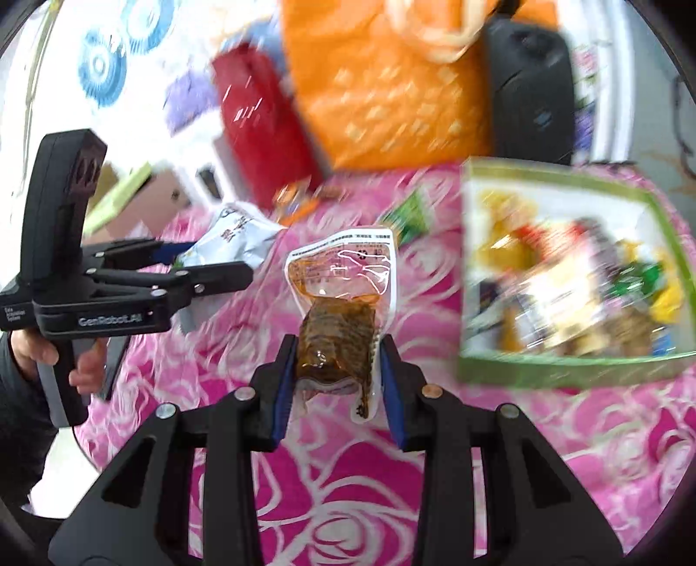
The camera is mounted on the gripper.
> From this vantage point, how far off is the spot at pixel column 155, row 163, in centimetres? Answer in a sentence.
The camera is separated from the spot at pixel column 155, row 163 by 58.0 cm.
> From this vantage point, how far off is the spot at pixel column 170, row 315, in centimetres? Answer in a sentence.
The camera is separated from the spot at pixel column 170, row 315 by 11.4 cm.
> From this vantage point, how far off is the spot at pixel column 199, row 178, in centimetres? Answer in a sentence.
The camera is separated from the spot at pixel column 199, row 178 by 48.1 cm.
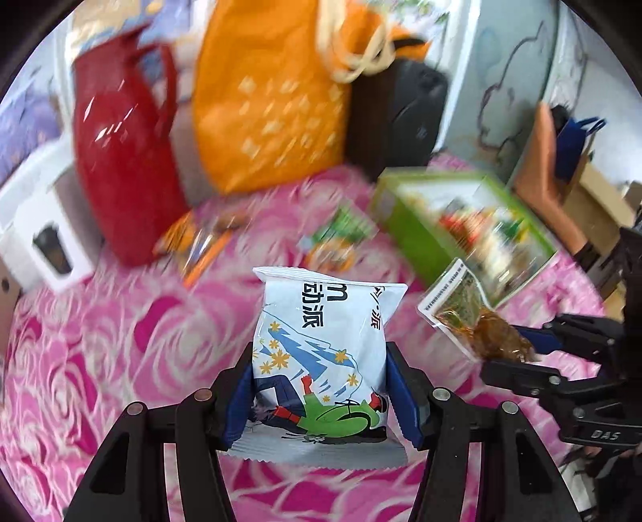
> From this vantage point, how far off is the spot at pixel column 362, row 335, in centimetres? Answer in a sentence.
The camera is separated from the spot at pixel column 362, row 335 by 10.0 cm.
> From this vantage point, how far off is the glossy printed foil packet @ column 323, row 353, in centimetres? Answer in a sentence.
The camera is separated from the glossy printed foil packet @ column 323, row 353 by 9.4 cm.
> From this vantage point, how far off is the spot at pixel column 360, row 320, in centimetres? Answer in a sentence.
The camera is separated from the spot at pixel column 360, row 320 by 10.2 cm.
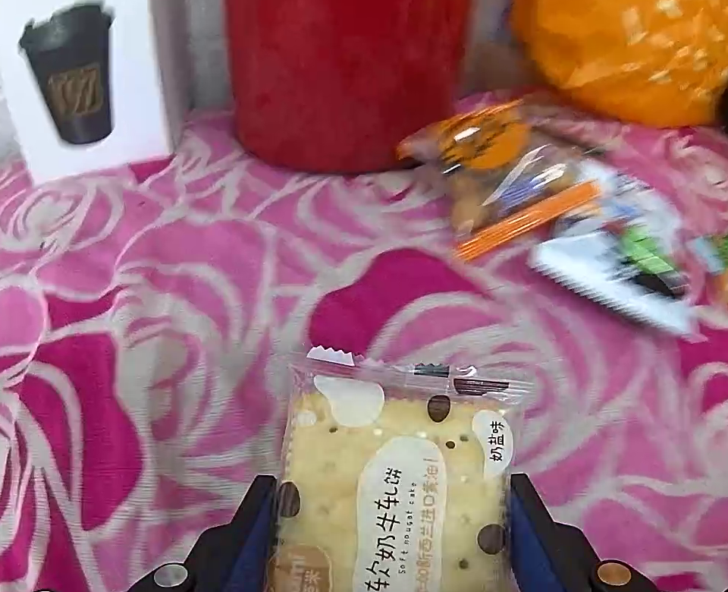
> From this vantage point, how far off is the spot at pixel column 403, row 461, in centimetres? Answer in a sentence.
The camera is separated from the spot at pixel column 403, row 461 by 10.5 cm.
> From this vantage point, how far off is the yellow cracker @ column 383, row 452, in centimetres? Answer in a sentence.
The camera is separated from the yellow cracker @ column 383, row 452 by 10.6 cm.
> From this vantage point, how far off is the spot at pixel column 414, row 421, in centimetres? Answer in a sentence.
The camera is separated from the spot at pixel column 414, row 421 by 11.3 cm.
